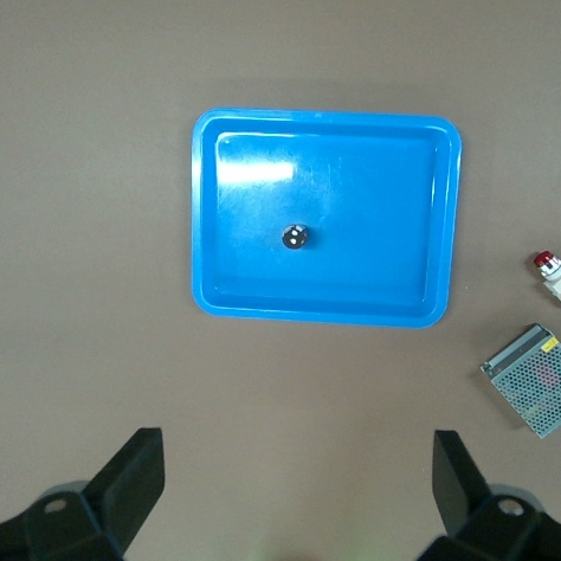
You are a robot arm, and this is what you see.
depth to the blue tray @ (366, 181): 59.8 centimeters
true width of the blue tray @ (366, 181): 33.4 centimeters
